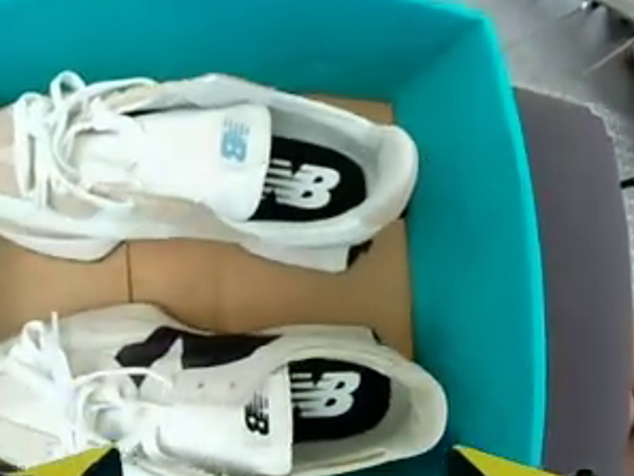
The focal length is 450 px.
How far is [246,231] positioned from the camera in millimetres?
218

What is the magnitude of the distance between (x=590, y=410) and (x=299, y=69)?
17.23 inches

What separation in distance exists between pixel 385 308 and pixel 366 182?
10.8cm

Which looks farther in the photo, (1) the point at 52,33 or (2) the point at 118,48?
(2) the point at 118,48

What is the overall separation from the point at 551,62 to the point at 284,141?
176.7 cm

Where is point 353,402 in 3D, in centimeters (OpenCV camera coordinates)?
(2.4, 10.3, 27.1)

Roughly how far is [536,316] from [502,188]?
0.243ft

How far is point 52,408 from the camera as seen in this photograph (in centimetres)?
19.0

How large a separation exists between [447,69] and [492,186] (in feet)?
0.30

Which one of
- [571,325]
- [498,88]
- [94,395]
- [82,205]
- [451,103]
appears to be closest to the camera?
[94,395]

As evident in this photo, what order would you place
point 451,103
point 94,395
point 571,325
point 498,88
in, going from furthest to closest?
point 571,325, point 451,103, point 498,88, point 94,395

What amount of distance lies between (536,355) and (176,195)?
0.20 m

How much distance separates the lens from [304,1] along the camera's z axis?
0.729 ft

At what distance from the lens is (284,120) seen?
25.7 centimetres

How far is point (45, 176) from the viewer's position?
20.5 cm

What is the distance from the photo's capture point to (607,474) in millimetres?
399

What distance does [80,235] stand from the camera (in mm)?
235

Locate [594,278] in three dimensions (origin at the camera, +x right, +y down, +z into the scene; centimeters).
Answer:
(30.2, 3.5, 42.1)

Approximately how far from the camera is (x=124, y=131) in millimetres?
213

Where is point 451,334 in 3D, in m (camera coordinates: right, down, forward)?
(0.092, 0.063, 0.292)

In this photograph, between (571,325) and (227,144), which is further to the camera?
(571,325)

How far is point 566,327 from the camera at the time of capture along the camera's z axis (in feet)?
1.31

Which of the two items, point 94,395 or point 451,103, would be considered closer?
point 94,395
